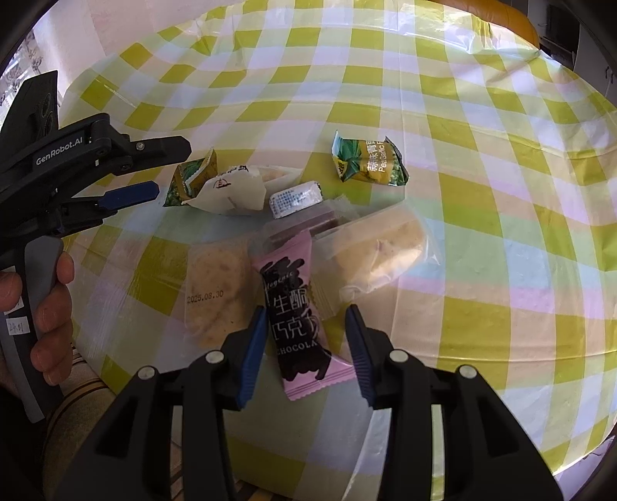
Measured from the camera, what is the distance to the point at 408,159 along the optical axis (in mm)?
186

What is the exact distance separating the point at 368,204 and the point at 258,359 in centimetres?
12.7

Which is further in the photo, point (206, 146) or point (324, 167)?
point (206, 146)

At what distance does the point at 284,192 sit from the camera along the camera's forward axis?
0.148 meters

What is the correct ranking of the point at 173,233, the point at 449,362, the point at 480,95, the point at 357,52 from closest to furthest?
the point at 449,362 < the point at 173,233 < the point at 480,95 < the point at 357,52

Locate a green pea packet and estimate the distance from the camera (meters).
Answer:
[368,162], 0.158 meters

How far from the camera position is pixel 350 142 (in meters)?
0.171

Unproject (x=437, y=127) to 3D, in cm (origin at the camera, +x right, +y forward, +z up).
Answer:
(14.5, 20.9, 14.1)

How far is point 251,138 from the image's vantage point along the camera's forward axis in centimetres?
22.6

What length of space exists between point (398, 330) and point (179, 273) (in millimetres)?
152

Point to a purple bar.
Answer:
[309,221]

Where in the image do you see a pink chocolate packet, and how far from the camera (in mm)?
(297,308), 111 mm

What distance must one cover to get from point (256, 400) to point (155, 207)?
0.639 ft

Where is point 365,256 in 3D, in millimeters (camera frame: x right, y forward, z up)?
(31, 125, -1)

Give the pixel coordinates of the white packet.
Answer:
(231, 190)

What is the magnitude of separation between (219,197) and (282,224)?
0.044 meters

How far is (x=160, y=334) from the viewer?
0.444ft

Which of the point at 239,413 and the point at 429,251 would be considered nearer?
the point at 239,413

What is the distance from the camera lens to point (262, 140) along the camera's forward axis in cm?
22.1

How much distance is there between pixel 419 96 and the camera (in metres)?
0.240

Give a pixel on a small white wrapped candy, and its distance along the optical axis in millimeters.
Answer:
[295,198], 147 millimeters

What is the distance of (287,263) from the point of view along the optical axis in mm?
126
